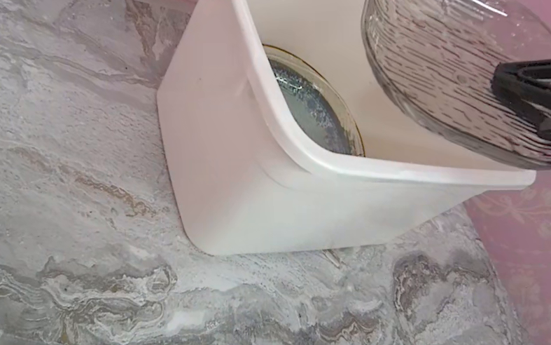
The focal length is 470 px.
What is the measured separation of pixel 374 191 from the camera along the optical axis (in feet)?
1.190

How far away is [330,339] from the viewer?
454 millimetres

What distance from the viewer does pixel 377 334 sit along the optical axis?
0.493 metres

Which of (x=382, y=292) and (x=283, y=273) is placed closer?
(x=283, y=273)

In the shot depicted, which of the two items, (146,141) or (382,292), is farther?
(382,292)

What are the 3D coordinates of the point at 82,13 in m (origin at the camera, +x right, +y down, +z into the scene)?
(-0.197, -0.150, 0.480)

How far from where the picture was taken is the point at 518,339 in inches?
25.10

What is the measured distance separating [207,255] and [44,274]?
0.448ft

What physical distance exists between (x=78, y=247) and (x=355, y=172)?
21.8 cm

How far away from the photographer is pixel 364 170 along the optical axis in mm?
300

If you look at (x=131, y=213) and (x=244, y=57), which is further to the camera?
(x=131, y=213)

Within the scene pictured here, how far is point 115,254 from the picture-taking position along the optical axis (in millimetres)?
373

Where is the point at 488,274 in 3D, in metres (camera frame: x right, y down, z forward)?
(0.301, 0.136, 0.674)

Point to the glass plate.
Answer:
(457, 65)

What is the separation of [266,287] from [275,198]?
0.437ft

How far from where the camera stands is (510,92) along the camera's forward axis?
296 millimetres

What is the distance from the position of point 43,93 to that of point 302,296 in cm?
29.3

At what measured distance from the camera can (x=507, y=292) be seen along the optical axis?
26.61 inches
